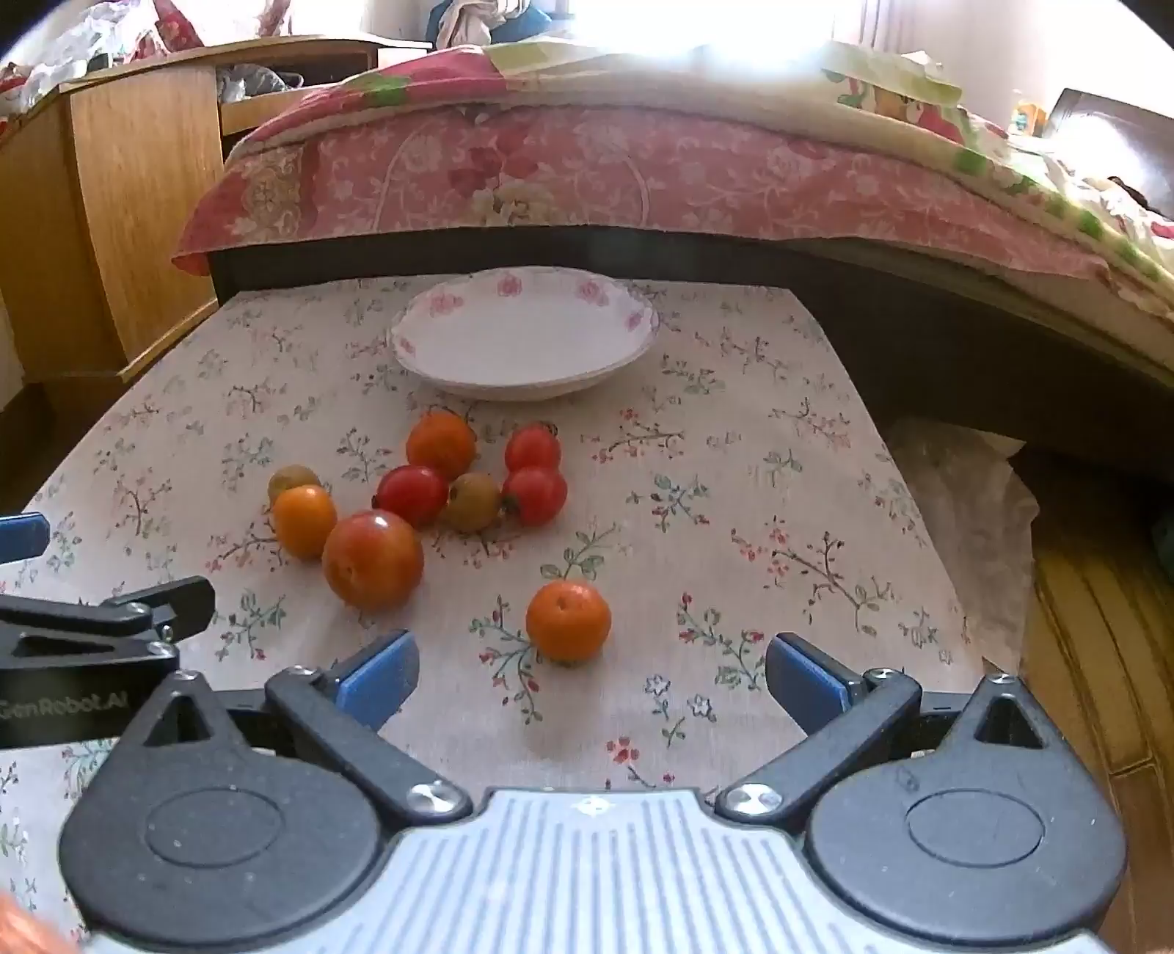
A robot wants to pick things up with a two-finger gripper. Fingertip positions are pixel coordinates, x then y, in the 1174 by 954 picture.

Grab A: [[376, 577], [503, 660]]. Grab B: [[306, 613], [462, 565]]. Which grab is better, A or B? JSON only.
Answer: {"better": "B", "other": "finger_hits_object"}

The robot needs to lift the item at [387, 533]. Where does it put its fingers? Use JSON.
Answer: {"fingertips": [[347, 658], [414, 517]]}

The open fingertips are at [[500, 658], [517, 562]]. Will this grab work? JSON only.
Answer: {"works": false, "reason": "slips"}

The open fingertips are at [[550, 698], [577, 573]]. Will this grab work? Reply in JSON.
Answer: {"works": true}

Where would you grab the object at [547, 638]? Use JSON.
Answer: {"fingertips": [[501, 632], [635, 630]]}

